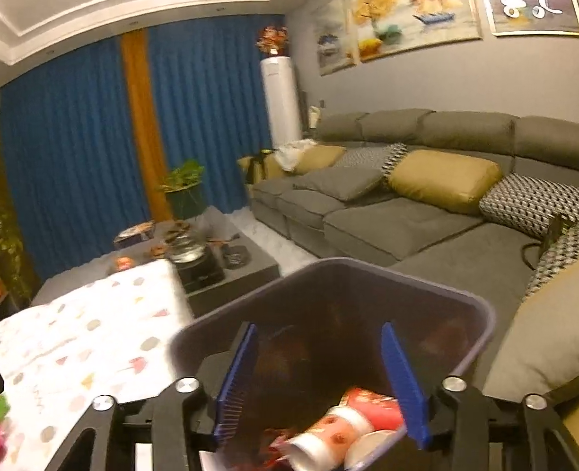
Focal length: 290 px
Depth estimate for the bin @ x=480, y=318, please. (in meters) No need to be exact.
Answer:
Approx. 0.19 m.
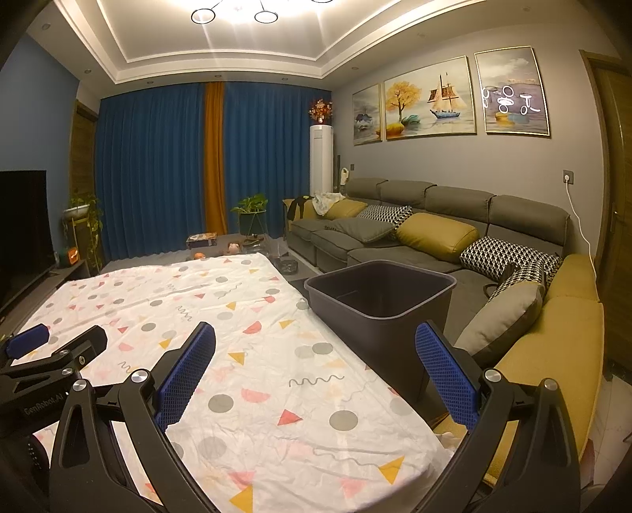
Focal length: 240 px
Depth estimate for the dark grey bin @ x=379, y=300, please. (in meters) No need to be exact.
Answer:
Approx. 0.59 m.
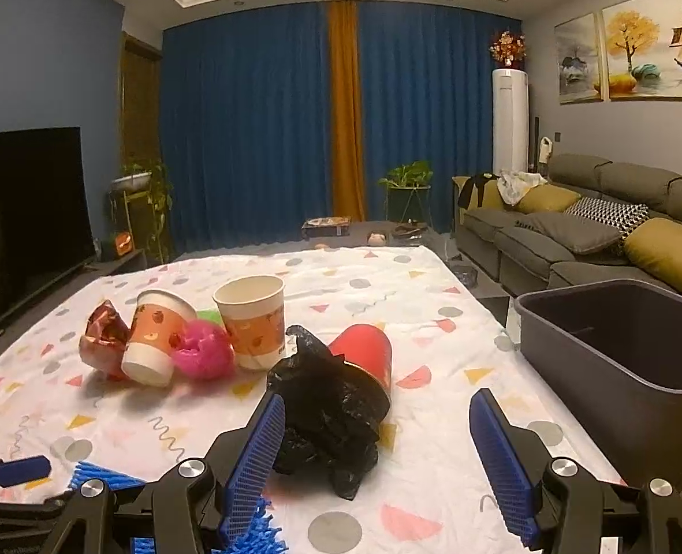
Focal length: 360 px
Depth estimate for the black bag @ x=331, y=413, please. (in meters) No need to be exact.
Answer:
Approx. 0.21 m.
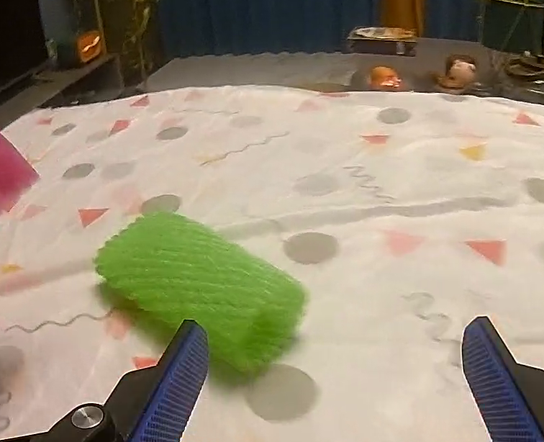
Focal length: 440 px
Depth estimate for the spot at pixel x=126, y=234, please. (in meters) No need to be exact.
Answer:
Approx. 0.26 m.
